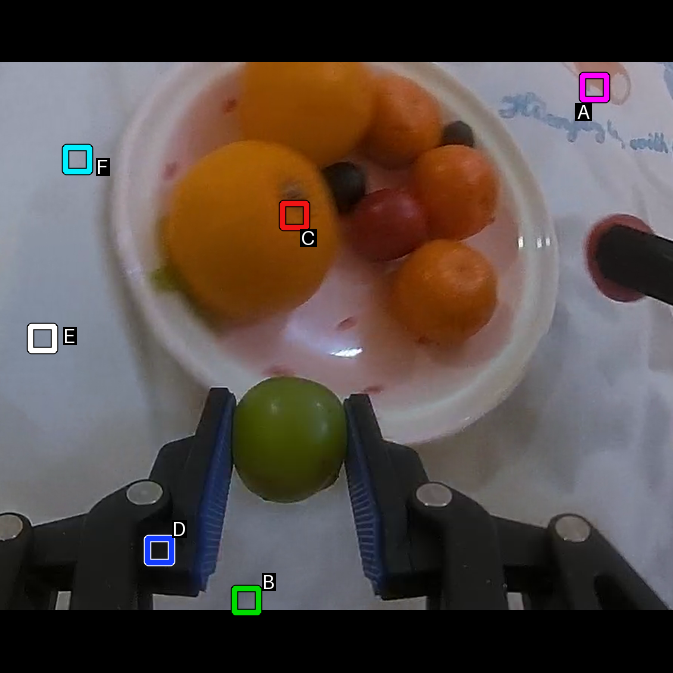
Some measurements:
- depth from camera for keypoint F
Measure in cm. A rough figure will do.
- The photo places keypoint F at a depth of 15 centimetres.
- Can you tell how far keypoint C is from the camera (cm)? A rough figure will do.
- The distance between the lens and keypoint C is 14 centimetres.
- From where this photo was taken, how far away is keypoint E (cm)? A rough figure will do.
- Keypoint E is at a depth of 14 centimetres.
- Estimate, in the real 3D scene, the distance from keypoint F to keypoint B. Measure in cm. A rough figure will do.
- As the crow flies, keypoint F to keypoint B is 18 centimetres.
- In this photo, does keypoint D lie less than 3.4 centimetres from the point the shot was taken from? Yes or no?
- No.
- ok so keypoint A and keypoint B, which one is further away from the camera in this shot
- Given keypoint A and keypoint B, the farther one from the lens is keypoint A.
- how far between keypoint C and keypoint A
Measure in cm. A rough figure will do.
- Measured in 3D, the distance from keypoint C to keypoint A is 29 centimetres.
